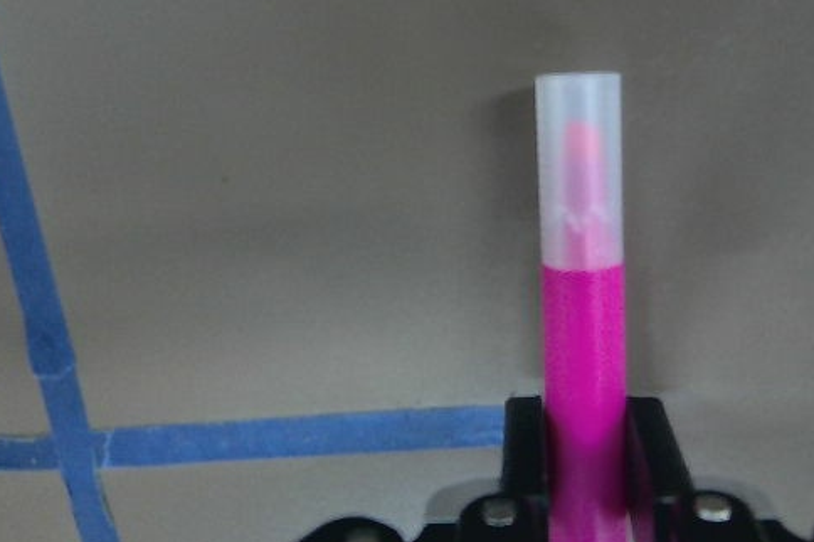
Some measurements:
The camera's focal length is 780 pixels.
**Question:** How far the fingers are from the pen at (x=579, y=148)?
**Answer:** 6 cm

